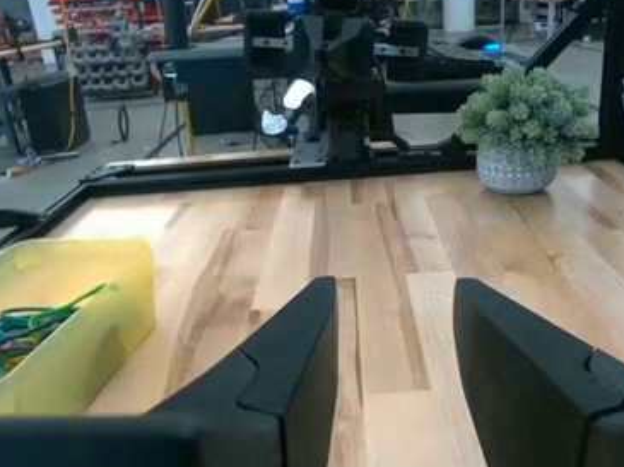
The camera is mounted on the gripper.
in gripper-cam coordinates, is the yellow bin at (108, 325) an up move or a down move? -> down
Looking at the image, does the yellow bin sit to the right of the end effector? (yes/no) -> No
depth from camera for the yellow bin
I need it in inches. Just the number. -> 12.3
